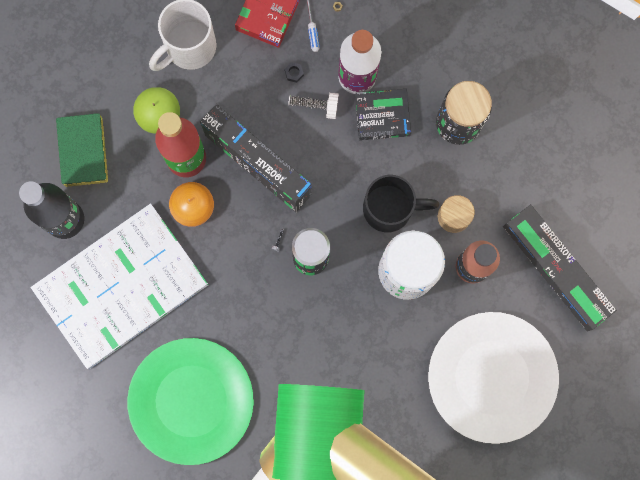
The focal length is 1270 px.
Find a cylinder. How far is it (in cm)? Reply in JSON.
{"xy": [456, 214], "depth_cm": 185.2}
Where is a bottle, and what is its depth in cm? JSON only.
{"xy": [180, 145], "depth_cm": 173.7}
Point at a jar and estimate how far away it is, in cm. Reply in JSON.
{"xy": [463, 112], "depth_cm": 178.7}
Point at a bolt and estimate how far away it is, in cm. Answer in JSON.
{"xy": [318, 103], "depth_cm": 189.4}
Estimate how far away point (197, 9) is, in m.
1.859
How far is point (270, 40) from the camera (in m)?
1.908
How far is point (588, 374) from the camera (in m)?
1.869
